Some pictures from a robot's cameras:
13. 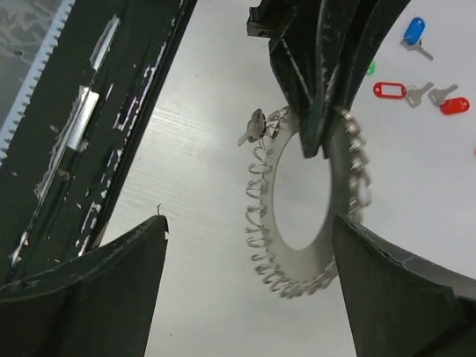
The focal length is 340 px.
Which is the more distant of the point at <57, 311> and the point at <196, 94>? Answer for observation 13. the point at <196, 94>
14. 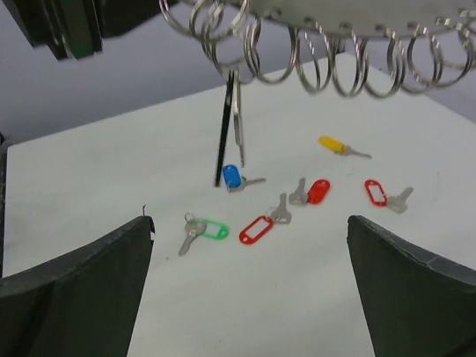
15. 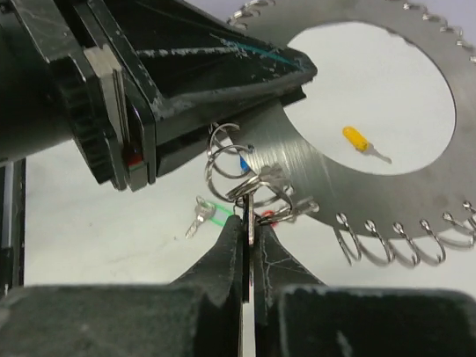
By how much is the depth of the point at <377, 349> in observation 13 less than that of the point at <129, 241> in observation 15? 32.6 centimetres
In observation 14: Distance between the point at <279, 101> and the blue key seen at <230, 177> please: approximately 22.7 centimetres
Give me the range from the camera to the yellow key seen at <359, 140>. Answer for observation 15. approximately 49.6 centimetres
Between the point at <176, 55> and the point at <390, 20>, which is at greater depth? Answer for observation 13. the point at <176, 55>
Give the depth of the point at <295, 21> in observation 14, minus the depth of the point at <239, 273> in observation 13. -29.4 centimetres
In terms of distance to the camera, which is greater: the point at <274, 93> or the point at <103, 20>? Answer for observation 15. the point at <274, 93>
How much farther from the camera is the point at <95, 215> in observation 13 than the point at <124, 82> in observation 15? 28.3 centimetres
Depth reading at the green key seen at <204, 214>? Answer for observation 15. approximately 43.8 centimetres
